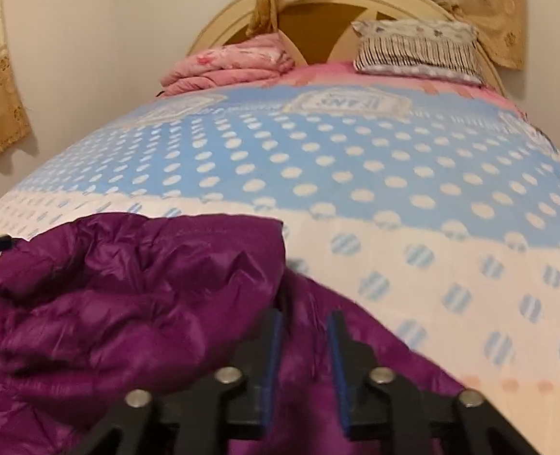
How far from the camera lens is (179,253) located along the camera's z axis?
0.229 meters

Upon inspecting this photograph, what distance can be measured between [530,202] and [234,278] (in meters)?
0.394

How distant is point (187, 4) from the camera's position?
56.39 inches

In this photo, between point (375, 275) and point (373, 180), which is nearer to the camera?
point (375, 275)

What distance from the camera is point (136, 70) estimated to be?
6.118 ft

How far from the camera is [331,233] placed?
306 millimetres

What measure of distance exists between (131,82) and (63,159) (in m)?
1.532

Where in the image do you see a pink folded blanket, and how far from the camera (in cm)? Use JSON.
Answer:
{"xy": [231, 64], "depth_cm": 113.6}

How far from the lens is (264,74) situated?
3.732 feet

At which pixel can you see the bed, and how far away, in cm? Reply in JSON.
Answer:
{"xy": [405, 184], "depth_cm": 36.5}

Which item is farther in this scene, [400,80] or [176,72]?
[176,72]

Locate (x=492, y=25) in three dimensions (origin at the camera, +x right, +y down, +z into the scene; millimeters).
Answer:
(1019, -1032, 921)

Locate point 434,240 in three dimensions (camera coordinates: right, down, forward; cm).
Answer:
(15.8, 1.2, 27.4)

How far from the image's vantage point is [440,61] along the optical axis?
971 millimetres

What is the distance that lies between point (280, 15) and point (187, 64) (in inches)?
22.89

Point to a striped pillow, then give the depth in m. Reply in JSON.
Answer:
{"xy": [420, 44], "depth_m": 1.000}

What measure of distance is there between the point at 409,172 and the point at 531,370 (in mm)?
310

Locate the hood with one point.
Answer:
(130, 281)

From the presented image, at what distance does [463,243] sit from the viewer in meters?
0.265

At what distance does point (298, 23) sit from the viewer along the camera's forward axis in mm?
1300

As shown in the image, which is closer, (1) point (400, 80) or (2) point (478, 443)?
(2) point (478, 443)
